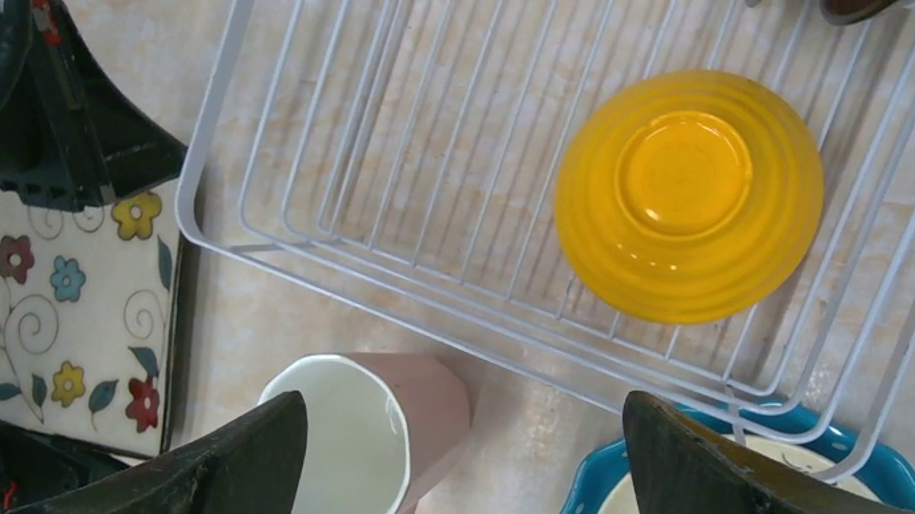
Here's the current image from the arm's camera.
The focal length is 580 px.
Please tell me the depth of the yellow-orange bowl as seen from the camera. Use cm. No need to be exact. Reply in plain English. Maybe 24 cm.
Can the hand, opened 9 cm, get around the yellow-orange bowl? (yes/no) no
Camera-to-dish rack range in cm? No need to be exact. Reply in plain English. I'd say 36 cm.
